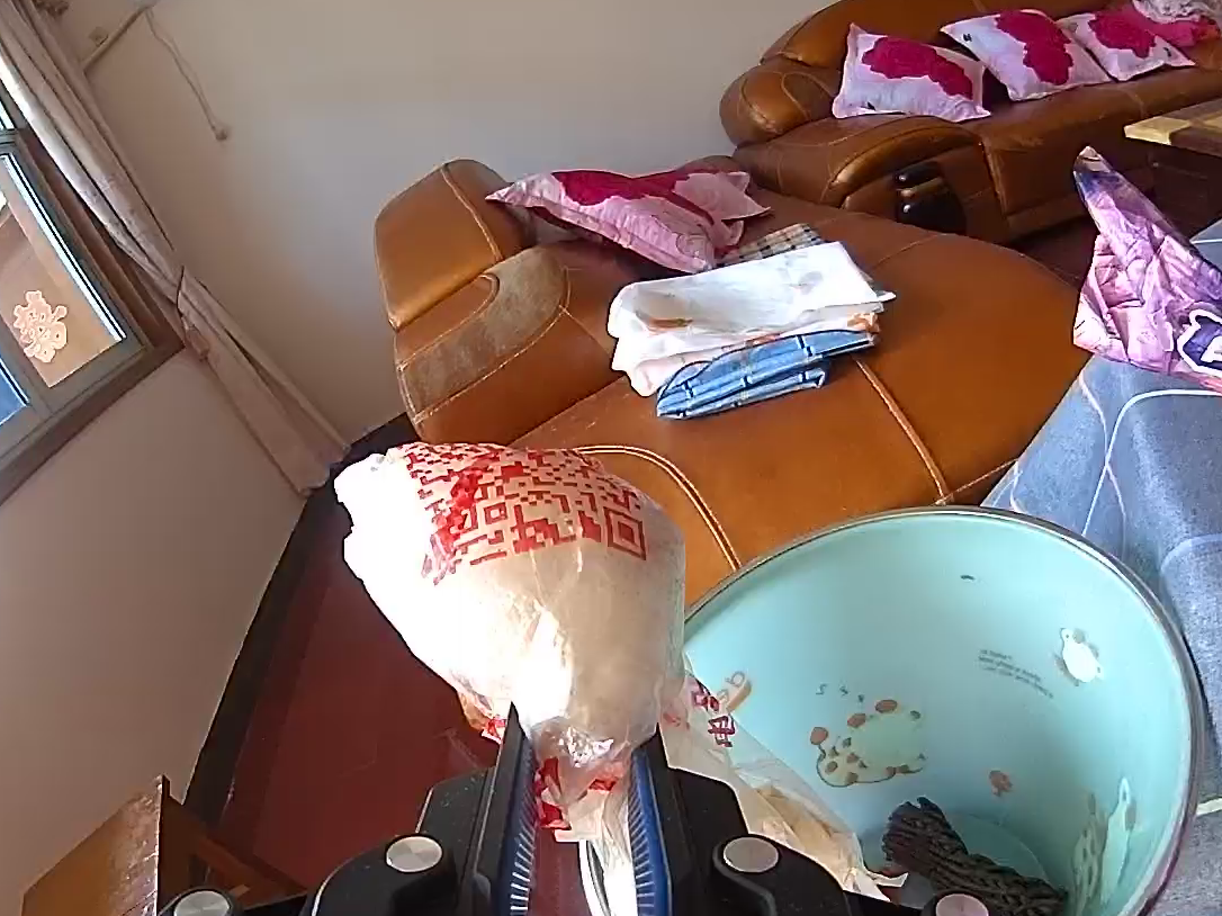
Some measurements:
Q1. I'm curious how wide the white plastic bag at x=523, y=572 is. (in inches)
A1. approximately 1.8 in

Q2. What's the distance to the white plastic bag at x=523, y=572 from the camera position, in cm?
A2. approximately 10.6 cm

